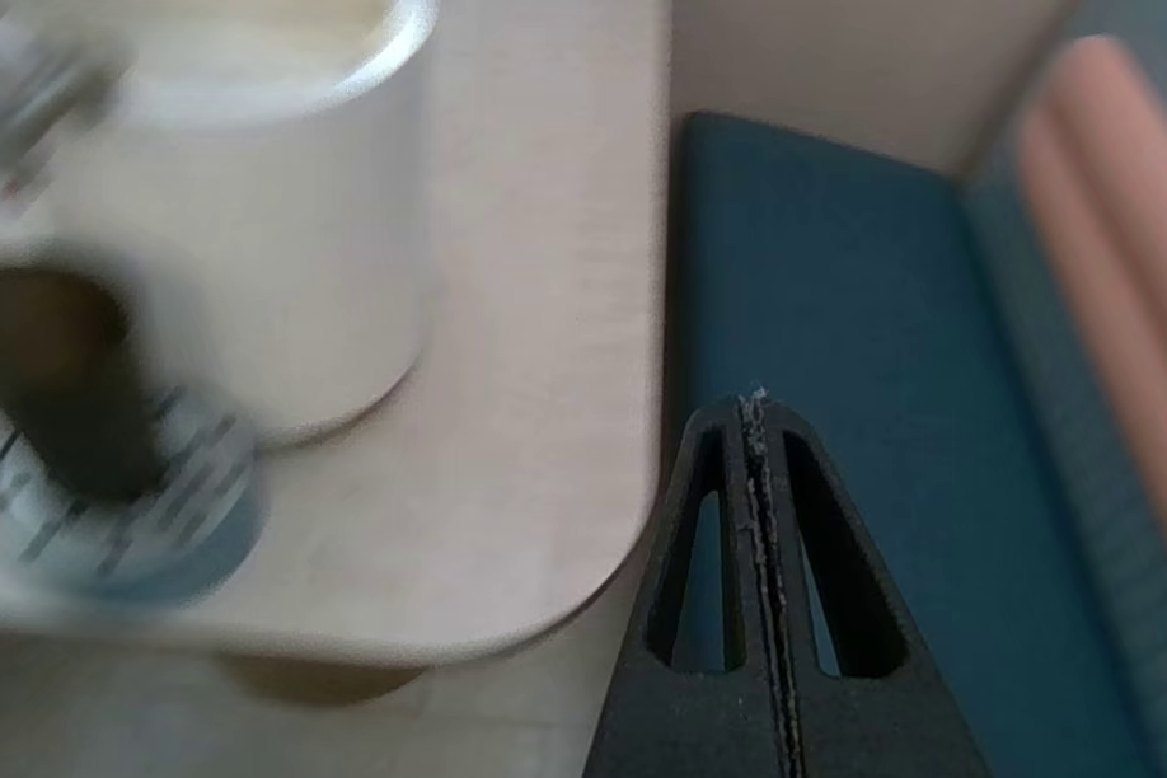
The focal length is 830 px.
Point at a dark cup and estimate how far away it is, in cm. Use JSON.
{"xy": [32, 322], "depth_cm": 35.7}
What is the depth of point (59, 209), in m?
0.36
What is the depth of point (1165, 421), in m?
0.90
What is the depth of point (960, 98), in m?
1.48
